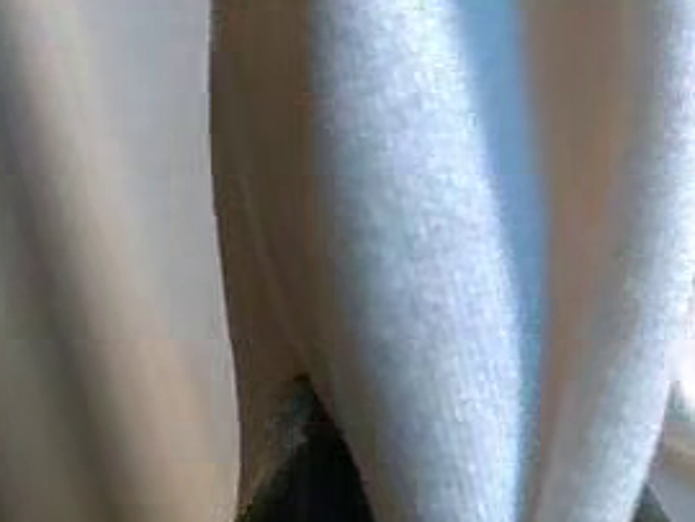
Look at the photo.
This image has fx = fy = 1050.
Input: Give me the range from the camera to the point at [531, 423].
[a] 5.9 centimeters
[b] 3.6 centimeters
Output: [a]
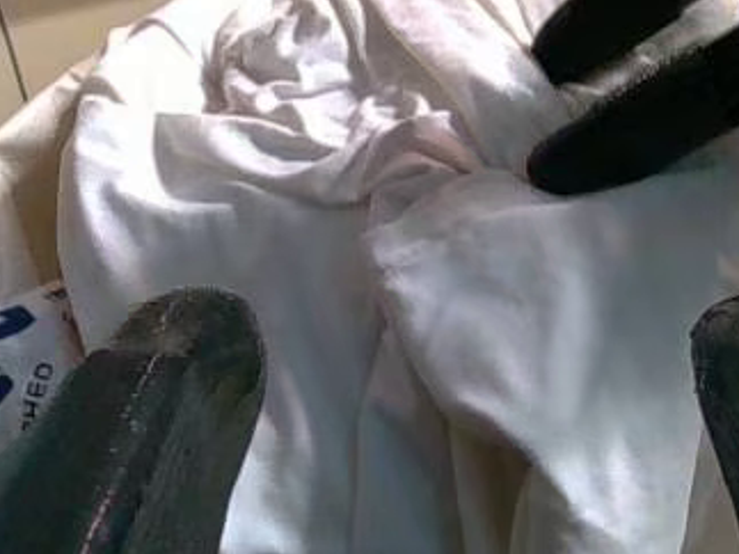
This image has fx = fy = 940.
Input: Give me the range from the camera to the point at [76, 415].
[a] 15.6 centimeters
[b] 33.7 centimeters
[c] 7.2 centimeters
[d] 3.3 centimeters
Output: [c]
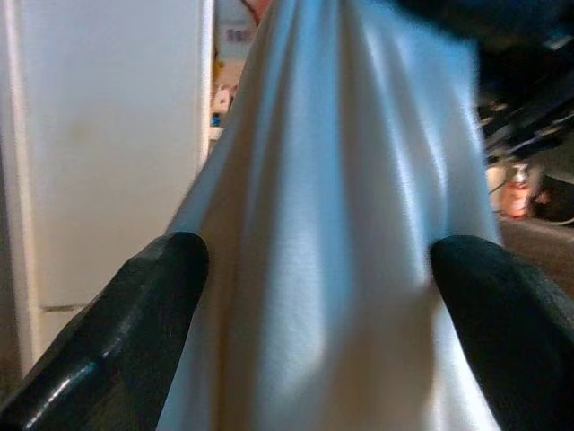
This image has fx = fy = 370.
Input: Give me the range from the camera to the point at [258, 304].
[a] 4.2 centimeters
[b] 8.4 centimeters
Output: [b]
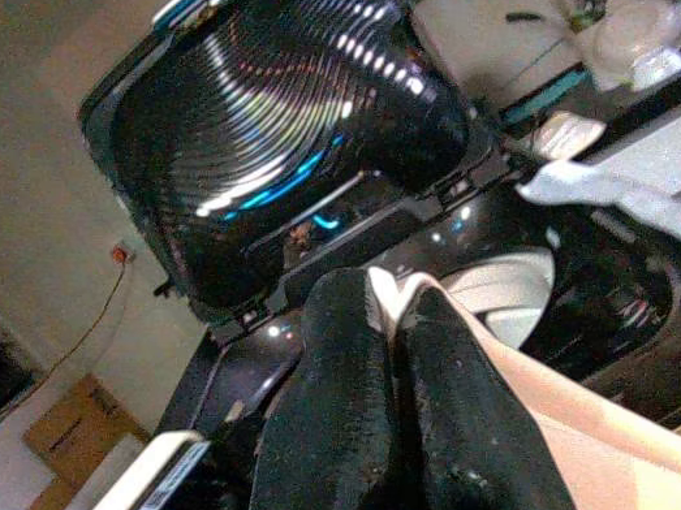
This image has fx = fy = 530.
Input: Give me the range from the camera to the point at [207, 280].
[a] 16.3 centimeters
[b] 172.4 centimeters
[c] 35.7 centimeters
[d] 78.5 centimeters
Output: [d]
